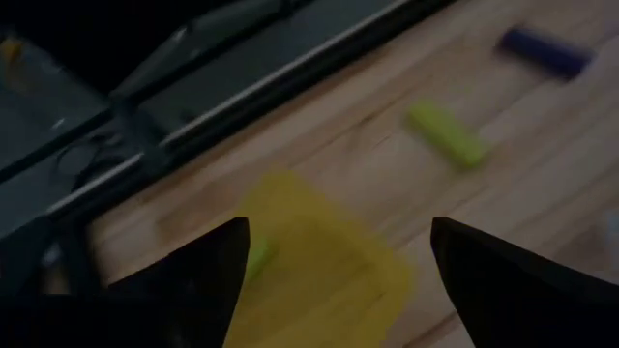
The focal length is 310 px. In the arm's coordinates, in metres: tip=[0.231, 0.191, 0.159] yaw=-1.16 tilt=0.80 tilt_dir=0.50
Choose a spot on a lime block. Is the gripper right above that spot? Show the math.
Lime block: pixel (255, 260)
Going straight down, the gripper lands at: (343, 284)
Error right in the picture: about -0.069 m
Error up in the picture: about 0.018 m
Picture right, in the arm's axes = (cos(yaw), sin(yaw)) = (cos(-1.16), sin(-1.16)) = (0.399, -0.917)
Picture up, in the arm's axes = (-sin(yaw), cos(yaw)) = (0.917, 0.399)
Move = error right * picture right + error up * picture up = -0.069 * (0.399, -0.917) + 0.018 * (0.917, 0.399) = (-0.011, 0.070) m
New position = tip + move = (0.231, 0.191) + (-0.011, 0.070) = (0.220, 0.261) m
Length of the move = sqrt((-0.011)^2 + 0.070^2) = 0.071 m
Lined up (within 0.02 m)? 0.071 >= 0.02, so no
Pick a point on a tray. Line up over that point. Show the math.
Tray: pixel (319, 280)
Going straight down, the gripper lands at: (343, 284)
Error right in the picture: about -0.018 m
Error up in the picture: about 0.004 m
Picture right, in the arm's axes = (cos(yaw), sin(yaw)) = (cos(-1.16), sin(-1.16)) = (0.399, -0.917)
Picture up, in the arm's axes = (-sin(yaw), cos(yaw)) = (0.917, 0.399)
Move = error right * picture right + error up * picture up = -0.018 * (0.399, -0.917) + 0.004 * (0.917, 0.399) = (-0.004, 0.018) m
New position = tip + move = (0.231, 0.191) + (-0.004, 0.018) = (0.227, 0.209) m
Length of the move = sqrt((-0.004)^2 + 0.018^2) = 0.018 m
Lined up before moving (within 0.02 m)? 0.018 < 0.02, so yes
